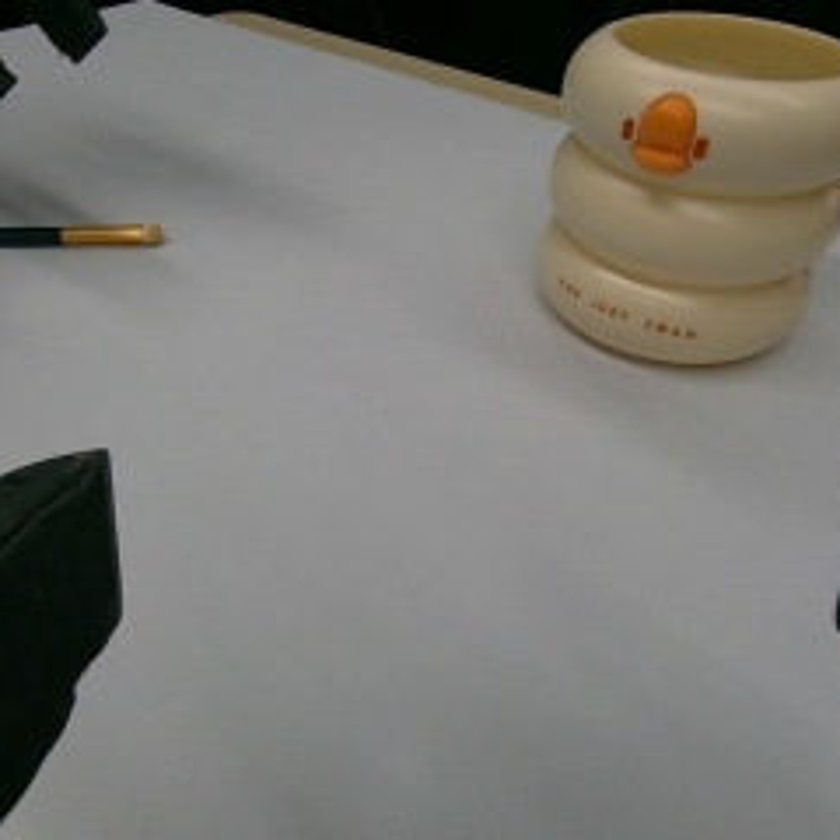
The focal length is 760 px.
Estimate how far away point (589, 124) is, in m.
0.244
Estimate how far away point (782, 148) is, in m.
0.221
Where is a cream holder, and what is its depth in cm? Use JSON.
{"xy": [698, 239], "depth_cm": 24.0}
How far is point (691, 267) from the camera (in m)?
0.246
